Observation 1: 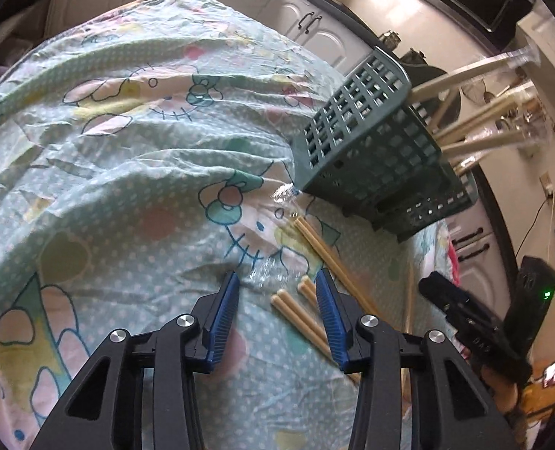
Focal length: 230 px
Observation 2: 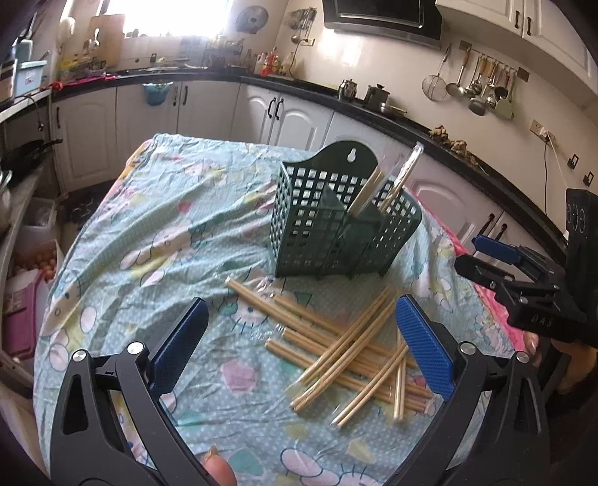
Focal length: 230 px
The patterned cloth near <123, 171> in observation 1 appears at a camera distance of 9.0 centimeters.
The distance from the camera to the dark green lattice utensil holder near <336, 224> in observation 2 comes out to 24.5 centimeters.
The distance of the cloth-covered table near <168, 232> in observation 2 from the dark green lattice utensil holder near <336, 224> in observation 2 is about 22.2 centimeters.
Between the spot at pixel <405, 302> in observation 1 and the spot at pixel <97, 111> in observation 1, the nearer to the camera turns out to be the spot at pixel <97, 111> in observation 1.
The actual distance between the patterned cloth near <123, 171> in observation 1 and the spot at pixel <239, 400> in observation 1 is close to 12.4 centimeters.
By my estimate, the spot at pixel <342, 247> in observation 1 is 18.4 centimeters from the camera.
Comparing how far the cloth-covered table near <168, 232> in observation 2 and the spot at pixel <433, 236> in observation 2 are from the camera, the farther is the spot at pixel <433, 236> in observation 2.
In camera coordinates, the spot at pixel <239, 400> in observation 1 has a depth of 8.9 centimeters.
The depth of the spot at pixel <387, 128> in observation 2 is 73.0 centimeters.
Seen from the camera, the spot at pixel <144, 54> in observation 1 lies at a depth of 14.0 centimeters.
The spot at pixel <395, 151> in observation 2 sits 75.2 centimeters from the camera.
